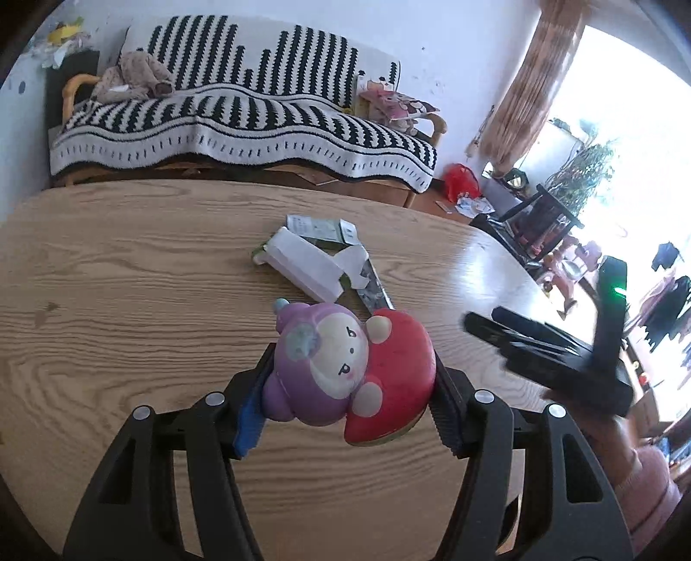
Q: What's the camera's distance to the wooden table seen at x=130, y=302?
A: 19.9 centimeters
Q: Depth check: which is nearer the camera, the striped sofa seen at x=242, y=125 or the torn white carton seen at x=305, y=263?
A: the torn white carton
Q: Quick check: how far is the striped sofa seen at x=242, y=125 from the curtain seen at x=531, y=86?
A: 235.0 centimeters
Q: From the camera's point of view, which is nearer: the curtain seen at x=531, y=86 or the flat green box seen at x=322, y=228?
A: the flat green box
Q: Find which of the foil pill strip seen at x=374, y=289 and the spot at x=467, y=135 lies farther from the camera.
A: the spot at x=467, y=135
